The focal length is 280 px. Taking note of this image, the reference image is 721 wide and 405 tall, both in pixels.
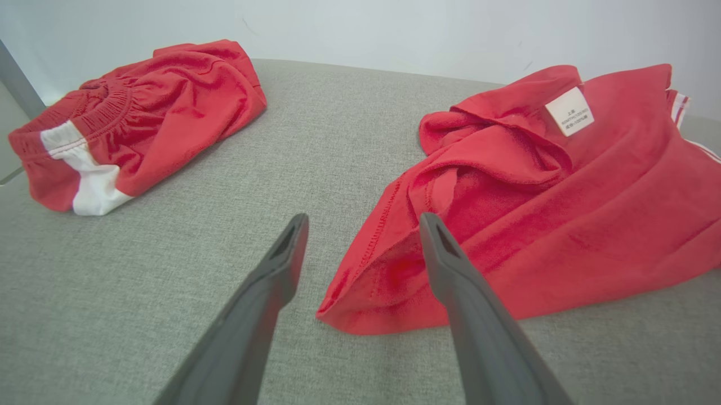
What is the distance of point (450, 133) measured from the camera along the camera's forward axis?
0.751ft

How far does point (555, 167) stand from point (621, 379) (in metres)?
0.135

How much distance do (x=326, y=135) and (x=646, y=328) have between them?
0.857ft

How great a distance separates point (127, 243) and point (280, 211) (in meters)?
0.098

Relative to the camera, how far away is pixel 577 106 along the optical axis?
21.0 centimetres

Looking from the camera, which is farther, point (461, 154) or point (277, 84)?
point (277, 84)

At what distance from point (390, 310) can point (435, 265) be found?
0.237ft

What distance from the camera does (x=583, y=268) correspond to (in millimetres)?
164

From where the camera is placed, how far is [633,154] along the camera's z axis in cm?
22.1

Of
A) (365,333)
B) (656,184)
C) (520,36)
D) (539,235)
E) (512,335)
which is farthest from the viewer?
(520,36)

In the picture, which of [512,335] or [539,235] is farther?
[539,235]

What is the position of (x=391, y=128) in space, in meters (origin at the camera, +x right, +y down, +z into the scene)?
(0.029, -0.083, 0.260)

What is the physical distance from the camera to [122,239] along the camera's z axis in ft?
0.562

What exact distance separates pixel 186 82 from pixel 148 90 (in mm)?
33

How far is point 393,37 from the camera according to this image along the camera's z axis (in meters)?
0.538

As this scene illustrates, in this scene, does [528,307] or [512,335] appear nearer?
[512,335]

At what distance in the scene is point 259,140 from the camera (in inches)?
9.40

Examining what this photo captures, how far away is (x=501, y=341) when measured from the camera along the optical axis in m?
0.061

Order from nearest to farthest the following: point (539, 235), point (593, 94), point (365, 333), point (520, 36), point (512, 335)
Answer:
point (512, 335) → point (365, 333) → point (539, 235) → point (593, 94) → point (520, 36)

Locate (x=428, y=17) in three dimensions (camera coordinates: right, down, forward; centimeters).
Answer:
(13.0, -37.9, 51.1)

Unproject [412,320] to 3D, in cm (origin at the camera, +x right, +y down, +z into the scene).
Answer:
(2.8, 5.7, 14.8)

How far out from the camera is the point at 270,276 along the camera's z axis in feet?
0.260

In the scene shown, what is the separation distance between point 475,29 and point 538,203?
50.0 cm
